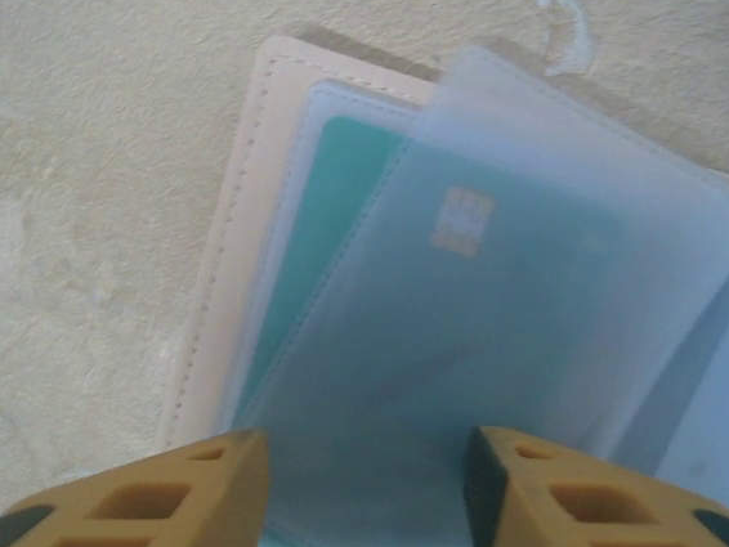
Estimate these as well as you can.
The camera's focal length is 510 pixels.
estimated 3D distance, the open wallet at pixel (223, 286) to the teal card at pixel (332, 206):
3 cm.
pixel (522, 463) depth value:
8 cm.
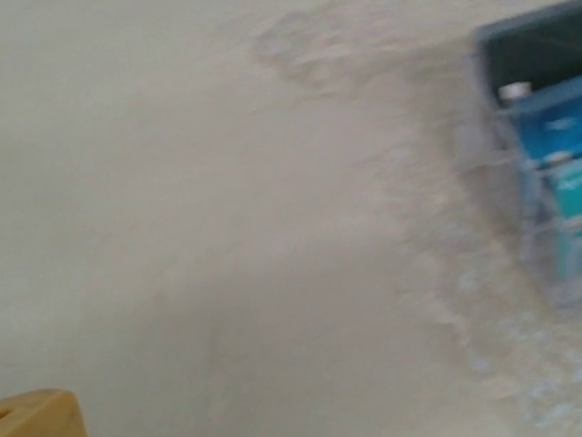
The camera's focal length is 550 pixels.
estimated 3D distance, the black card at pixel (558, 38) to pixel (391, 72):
11 cm.
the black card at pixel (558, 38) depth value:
25 cm.
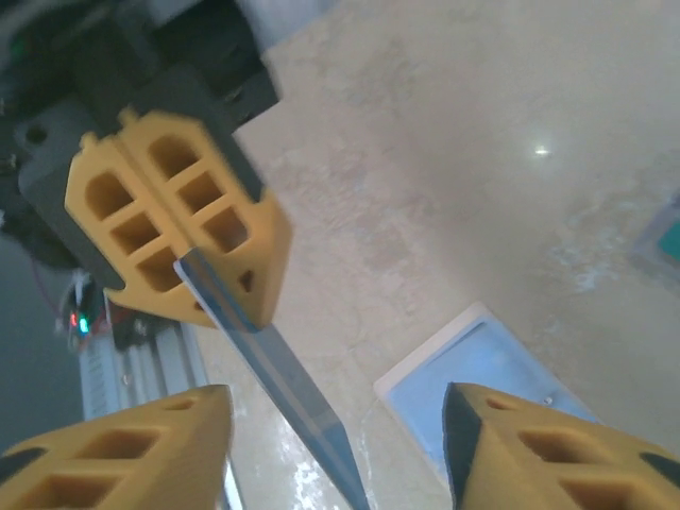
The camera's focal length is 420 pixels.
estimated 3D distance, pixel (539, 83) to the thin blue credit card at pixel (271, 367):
42 cm.
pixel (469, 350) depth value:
30 cm.
